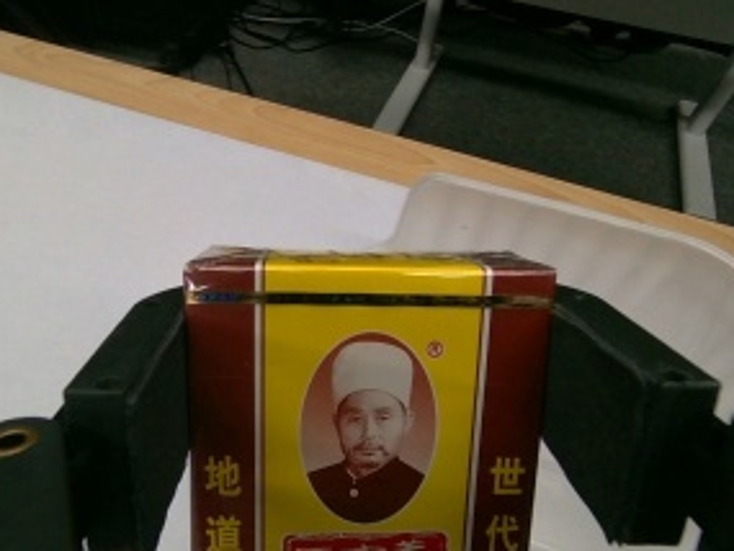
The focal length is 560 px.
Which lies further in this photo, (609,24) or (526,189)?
(609,24)

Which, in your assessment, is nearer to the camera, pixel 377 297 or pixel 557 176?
pixel 377 297

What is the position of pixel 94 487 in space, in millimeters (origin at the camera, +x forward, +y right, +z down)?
(63, -32, 25)

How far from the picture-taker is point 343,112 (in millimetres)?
1512

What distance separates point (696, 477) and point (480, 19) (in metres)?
2.078

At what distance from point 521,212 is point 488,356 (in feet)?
0.459

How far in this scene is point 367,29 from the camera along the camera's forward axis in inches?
69.02

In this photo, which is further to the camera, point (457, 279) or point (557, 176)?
point (557, 176)

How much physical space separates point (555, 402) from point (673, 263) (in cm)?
15.3

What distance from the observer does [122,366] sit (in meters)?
0.067

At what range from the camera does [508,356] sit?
0.091 m

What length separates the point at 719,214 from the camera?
1.436 m

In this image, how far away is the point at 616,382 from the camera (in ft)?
0.248

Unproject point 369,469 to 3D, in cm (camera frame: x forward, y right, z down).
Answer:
(9.1, 0.0, 3.2)

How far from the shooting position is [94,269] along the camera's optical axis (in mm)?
279

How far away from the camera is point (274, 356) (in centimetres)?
8.6

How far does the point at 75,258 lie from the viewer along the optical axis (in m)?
0.282

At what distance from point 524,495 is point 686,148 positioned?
169.5cm

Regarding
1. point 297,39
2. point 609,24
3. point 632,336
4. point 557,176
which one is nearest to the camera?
point 632,336

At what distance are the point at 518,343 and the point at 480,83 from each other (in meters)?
1.697

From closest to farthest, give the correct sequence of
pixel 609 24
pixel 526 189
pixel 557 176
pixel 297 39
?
1. pixel 526 189
2. pixel 557 176
3. pixel 297 39
4. pixel 609 24

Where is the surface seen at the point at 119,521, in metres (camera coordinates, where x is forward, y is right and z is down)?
(0.064, -0.030, 0.030)

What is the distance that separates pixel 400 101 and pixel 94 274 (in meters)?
1.351
